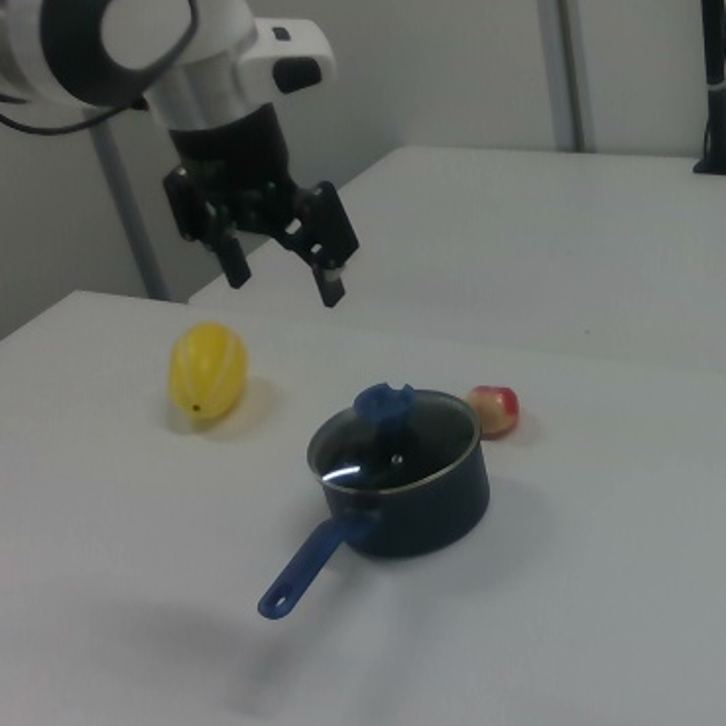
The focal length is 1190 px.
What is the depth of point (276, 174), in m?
0.856
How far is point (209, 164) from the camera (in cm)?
83.2
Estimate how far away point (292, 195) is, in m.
0.866
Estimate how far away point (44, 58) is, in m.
0.673
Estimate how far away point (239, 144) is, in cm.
82.6
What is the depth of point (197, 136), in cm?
82.8
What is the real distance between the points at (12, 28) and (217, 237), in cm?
26.1
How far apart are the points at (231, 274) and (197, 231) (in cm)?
4.2
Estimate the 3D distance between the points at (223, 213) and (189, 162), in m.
0.058
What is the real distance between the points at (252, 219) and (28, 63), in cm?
22.1
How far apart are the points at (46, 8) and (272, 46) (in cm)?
17.2
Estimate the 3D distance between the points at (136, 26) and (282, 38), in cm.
14.0
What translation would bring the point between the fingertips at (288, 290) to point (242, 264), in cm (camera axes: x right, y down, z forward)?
-3.9, -2.2, 1.2
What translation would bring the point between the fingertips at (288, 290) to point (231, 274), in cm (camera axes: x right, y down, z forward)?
-4.6, -1.3, 0.1
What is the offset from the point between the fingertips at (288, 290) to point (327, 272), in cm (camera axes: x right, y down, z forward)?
4.0, -0.8, -4.9
